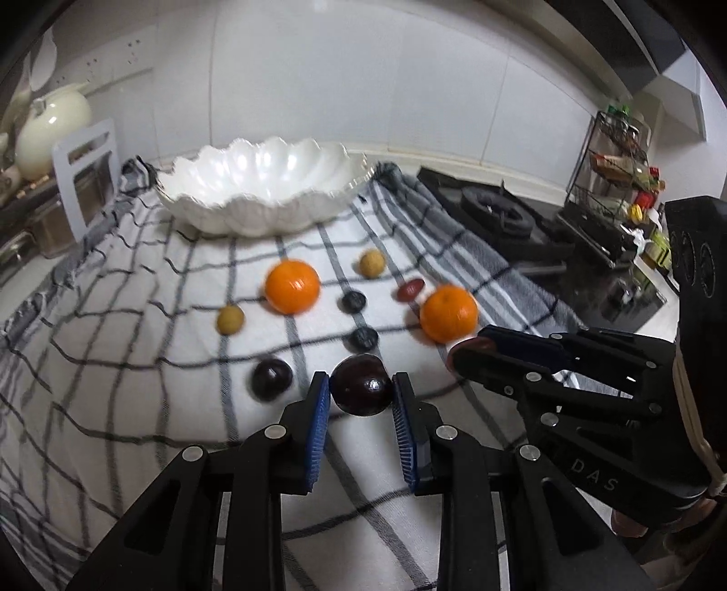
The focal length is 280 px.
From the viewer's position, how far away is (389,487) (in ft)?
0.446

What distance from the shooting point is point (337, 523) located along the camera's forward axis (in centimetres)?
11.8

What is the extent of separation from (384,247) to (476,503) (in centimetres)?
26.9

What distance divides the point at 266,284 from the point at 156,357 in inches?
4.13

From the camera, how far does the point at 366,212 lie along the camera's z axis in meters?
0.372

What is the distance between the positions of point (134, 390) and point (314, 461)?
0.166m

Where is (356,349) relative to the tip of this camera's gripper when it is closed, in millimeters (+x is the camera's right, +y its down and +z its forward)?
(-2, -5, 70)

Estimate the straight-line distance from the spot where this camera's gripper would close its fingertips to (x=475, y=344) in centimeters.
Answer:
6.6

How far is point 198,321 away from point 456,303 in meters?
0.204

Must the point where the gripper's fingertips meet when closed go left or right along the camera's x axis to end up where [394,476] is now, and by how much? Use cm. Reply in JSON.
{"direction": "right", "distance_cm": 2.0}

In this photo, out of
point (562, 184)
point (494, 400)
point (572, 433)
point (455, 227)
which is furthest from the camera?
point (562, 184)

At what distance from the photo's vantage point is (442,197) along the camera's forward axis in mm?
333

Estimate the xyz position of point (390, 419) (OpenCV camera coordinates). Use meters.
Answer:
(0.020, 0.071, 0.168)

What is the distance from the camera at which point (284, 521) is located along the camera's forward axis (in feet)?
0.374

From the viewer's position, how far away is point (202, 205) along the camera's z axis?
0.701 ft

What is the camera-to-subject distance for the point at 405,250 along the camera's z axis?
31.1 cm

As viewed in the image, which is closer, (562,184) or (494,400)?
(494,400)

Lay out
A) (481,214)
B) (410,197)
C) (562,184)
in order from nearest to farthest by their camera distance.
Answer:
(481,214), (410,197), (562,184)

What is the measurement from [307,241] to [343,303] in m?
0.109

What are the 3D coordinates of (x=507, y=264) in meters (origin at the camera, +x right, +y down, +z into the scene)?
(0.152, -0.046, 0.258)

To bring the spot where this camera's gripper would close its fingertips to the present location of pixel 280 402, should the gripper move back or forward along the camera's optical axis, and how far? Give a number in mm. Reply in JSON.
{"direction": "forward", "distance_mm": 36}

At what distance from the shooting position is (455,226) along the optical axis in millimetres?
293

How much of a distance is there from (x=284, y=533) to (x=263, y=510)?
9.9 centimetres

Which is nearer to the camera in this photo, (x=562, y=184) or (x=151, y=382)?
(x=151, y=382)

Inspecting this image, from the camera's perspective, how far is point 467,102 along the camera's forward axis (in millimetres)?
450

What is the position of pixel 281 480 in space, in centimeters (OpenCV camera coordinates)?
(-2.2, 4.8, 6.5)

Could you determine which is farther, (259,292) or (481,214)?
(481,214)
